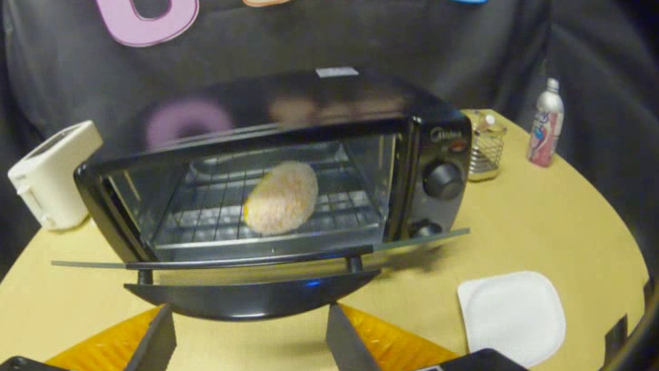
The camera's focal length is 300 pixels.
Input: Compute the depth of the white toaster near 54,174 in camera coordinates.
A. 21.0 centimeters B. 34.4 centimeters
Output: B
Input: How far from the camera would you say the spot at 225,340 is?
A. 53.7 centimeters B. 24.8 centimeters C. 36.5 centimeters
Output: B
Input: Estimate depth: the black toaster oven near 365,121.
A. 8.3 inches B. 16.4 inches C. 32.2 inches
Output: A
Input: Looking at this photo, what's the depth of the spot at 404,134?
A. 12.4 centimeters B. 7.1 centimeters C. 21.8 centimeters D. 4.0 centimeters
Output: C
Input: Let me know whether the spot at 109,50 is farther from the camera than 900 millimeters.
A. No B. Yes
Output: A
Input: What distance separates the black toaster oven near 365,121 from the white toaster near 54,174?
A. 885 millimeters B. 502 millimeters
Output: B
